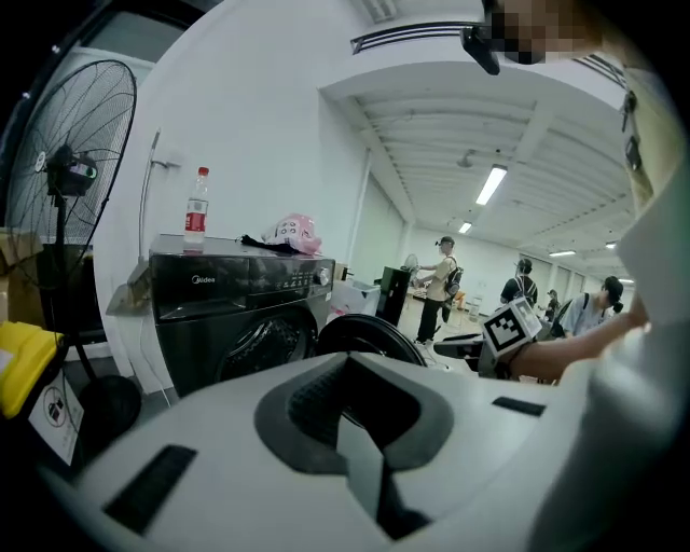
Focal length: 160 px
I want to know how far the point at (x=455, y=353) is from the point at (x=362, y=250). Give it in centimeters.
265.3
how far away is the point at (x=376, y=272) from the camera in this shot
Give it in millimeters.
3775
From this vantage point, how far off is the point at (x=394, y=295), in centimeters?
276.2
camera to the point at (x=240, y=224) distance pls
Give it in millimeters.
937
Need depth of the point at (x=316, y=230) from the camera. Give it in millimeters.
1590
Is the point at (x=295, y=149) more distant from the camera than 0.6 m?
yes
